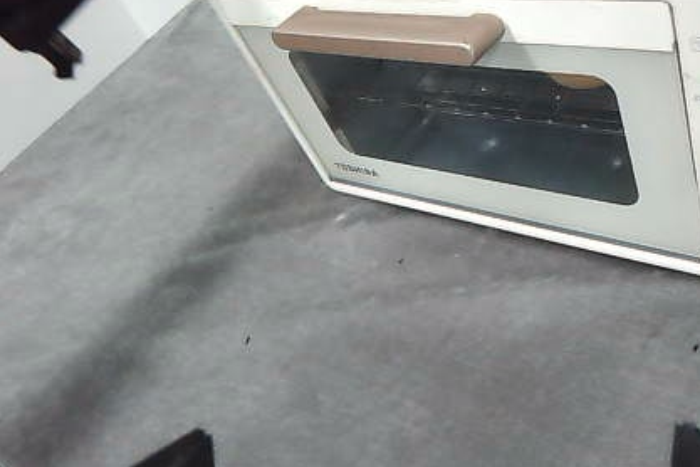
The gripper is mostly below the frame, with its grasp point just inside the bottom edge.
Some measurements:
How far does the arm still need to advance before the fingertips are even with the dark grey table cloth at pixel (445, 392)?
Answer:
29.3 centimetres
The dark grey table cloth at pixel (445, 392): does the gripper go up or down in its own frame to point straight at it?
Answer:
down
